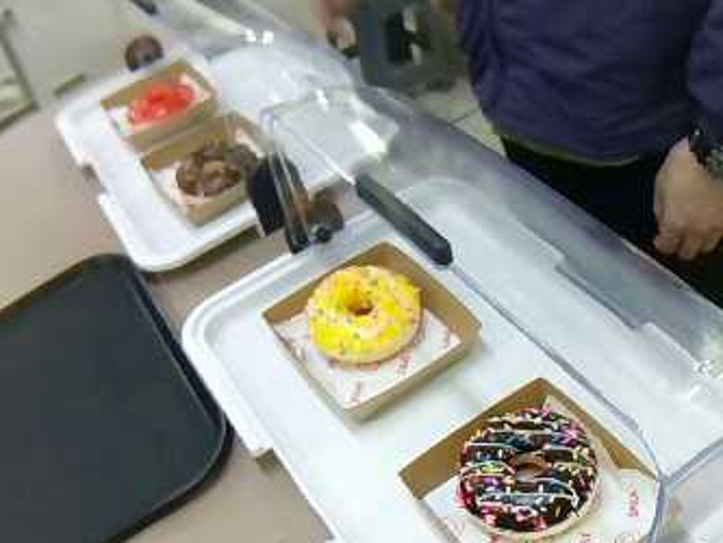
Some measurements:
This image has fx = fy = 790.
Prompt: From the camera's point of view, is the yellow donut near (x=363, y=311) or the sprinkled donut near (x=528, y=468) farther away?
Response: The yellow donut.

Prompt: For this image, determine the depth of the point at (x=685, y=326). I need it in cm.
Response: ~41.6cm.

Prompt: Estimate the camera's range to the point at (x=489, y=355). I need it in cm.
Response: ~60.8cm.

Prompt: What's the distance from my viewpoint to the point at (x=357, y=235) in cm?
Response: ~73.4cm.

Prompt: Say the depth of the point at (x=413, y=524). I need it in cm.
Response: ~51.2cm.

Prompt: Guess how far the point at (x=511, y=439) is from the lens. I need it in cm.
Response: ~50.6cm.

